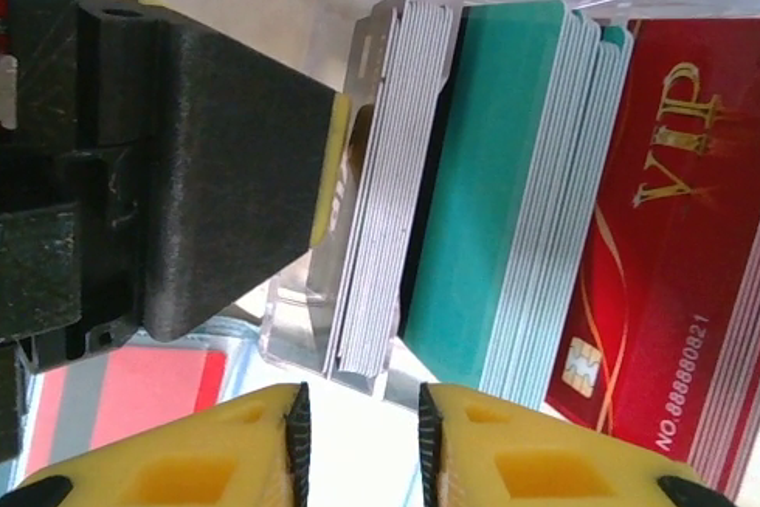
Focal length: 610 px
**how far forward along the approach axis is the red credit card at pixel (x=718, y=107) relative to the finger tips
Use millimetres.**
About 34 mm

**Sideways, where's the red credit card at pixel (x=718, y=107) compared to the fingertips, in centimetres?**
Right by 6.3 cm

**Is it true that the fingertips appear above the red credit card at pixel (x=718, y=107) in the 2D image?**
No

